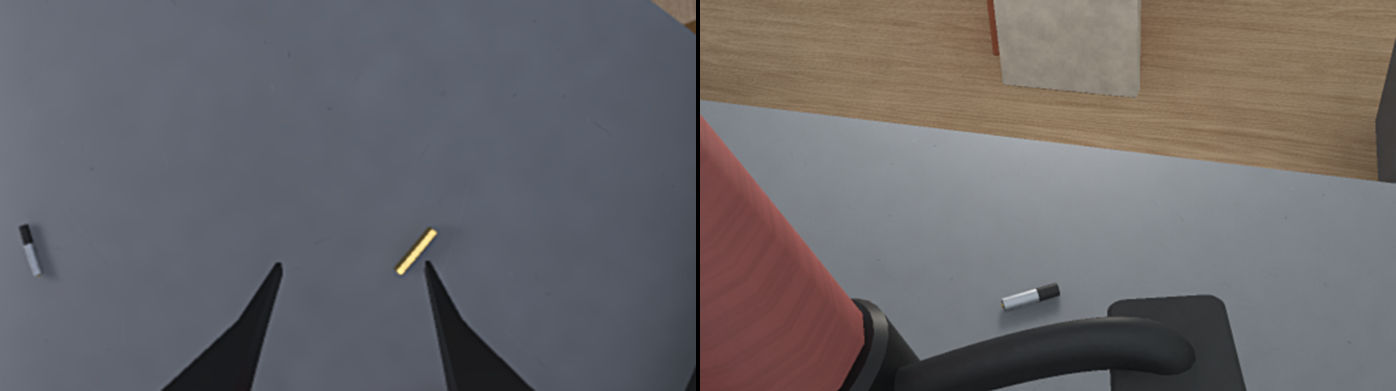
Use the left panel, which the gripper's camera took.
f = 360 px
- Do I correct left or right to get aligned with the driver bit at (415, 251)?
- right
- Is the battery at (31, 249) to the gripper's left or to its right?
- The battery at (31, 249)? left.
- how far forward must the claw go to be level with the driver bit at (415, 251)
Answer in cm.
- 5.9 cm ahead.
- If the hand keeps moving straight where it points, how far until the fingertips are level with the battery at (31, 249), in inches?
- 1.0 in from the fingertips.
